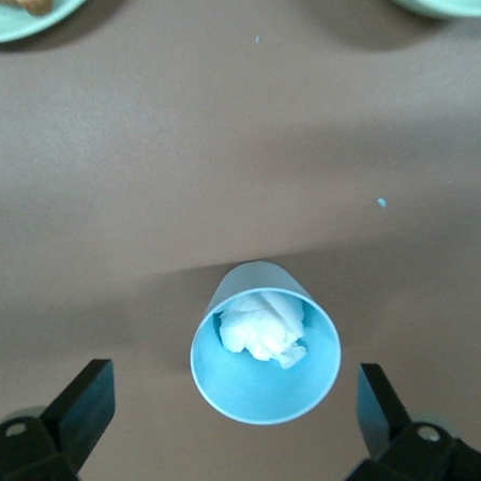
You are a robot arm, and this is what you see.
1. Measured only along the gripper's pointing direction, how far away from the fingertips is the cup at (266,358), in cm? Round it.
9 cm
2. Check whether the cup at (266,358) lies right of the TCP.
yes
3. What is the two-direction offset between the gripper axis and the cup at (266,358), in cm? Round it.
right by 1 cm, down by 3 cm
